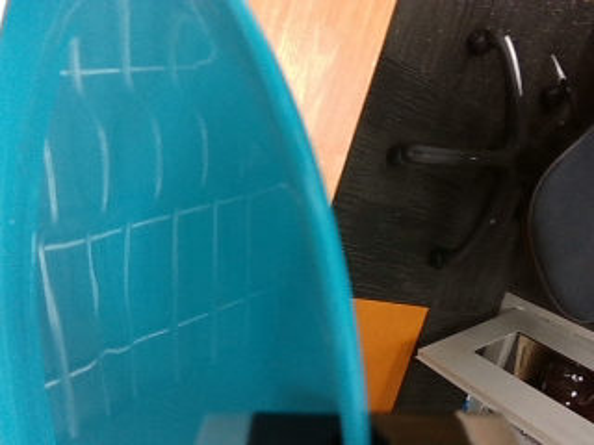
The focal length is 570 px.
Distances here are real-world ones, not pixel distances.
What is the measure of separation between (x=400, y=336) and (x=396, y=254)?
0.264 m

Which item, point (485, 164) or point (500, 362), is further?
point (500, 362)

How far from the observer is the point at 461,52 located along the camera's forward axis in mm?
1455

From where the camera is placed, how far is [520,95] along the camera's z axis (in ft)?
4.607

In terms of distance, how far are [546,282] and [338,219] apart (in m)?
0.492

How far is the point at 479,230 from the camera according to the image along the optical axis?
1506 mm

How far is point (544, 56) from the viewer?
1.625 m

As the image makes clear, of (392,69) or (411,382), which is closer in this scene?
(392,69)

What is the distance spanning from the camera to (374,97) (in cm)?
136.3

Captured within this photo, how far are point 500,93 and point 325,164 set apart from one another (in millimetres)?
1284

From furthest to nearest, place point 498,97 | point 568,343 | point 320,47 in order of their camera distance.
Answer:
point 568,343, point 498,97, point 320,47

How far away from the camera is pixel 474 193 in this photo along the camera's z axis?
163.3 cm

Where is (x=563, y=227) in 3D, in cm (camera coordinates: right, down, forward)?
(52.2, 1.2, 116.3)

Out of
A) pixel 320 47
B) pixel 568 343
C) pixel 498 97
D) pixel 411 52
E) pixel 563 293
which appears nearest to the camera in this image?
pixel 320 47

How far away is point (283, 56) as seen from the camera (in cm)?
39.1

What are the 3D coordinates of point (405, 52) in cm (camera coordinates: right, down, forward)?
(23.7, -40.5, 136.9)

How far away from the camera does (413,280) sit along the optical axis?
161.2 cm

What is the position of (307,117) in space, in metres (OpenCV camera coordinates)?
(0.000, -0.076, 0.414)

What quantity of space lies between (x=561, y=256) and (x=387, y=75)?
1.868 ft

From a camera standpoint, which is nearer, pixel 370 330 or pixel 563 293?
pixel 563 293

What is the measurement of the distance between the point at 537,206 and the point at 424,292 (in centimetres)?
59.8

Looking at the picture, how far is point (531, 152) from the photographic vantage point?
1458 millimetres

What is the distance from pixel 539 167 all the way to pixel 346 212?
505 millimetres
